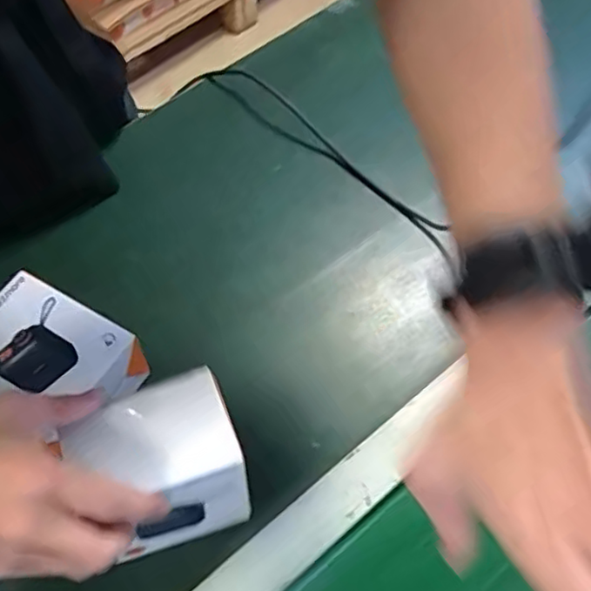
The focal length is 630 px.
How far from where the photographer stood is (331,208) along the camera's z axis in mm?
596

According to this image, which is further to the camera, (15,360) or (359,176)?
(359,176)

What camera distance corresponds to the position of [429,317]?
1.757 ft

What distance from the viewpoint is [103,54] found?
1.909 feet

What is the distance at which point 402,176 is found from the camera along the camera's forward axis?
0.613 metres

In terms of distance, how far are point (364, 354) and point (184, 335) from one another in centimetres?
15.2

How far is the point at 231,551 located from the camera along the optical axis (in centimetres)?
43.2

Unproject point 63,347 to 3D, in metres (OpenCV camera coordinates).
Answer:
(-0.167, 0.037, 0.442)

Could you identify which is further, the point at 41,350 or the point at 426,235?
the point at 426,235

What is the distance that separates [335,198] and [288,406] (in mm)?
209

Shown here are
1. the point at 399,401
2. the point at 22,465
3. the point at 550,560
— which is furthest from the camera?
the point at 399,401

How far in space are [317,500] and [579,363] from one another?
238mm

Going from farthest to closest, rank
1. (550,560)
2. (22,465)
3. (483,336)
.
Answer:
1. (22,465)
2. (483,336)
3. (550,560)

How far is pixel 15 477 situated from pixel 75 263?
29.9cm

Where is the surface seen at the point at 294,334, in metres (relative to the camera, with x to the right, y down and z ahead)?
(-0.001, 0.034, 0.540)

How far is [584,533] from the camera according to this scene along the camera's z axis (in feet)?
0.789

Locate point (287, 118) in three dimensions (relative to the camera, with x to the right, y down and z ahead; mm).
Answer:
(-9, -176, 651)

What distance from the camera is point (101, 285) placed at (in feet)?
1.811

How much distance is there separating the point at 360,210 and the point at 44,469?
38.1 centimetres

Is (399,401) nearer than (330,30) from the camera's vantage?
Yes

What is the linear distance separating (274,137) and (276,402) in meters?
0.282

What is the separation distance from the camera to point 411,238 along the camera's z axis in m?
0.576

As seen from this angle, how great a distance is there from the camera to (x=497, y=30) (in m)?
0.299
